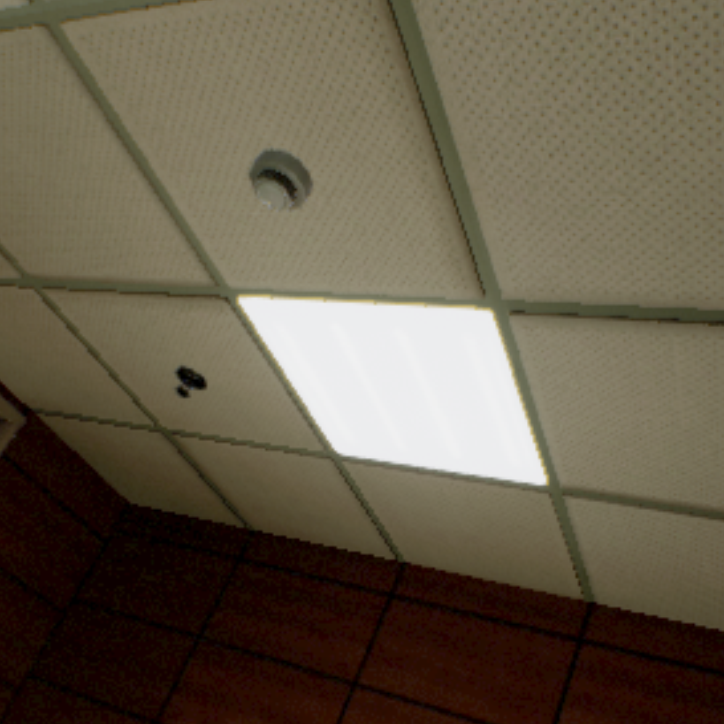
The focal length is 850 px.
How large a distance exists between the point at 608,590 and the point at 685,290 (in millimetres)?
1938

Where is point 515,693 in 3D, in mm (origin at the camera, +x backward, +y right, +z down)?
(-3705, 708, 1534)

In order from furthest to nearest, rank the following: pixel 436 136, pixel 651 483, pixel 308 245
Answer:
pixel 651 483 > pixel 308 245 > pixel 436 136

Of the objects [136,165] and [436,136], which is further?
[136,165]

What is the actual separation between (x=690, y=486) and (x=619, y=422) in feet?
1.25

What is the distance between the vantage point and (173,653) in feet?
14.8

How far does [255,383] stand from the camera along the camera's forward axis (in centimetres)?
346

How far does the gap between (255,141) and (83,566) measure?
11.7 feet

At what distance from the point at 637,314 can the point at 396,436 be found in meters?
1.26

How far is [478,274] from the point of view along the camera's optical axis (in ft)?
8.07

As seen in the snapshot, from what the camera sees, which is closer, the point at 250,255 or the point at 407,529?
the point at 250,255

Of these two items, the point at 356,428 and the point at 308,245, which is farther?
the point at 356,428

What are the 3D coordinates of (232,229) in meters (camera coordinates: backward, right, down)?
(-2.74, -0.40, -0.39)

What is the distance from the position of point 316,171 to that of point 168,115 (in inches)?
17.4

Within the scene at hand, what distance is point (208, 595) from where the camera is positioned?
4693 mm

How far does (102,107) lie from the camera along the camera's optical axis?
8.39 feet

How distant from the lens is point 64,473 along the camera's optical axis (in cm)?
495

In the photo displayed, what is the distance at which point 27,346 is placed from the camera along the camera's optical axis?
4.04m

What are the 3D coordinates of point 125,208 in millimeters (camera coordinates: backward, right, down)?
(-2874, -764, -474)

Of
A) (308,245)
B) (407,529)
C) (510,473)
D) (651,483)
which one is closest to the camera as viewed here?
(308,245)

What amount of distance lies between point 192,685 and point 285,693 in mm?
561

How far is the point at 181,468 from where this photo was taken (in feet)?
14.8

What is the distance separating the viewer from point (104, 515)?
5221 mm
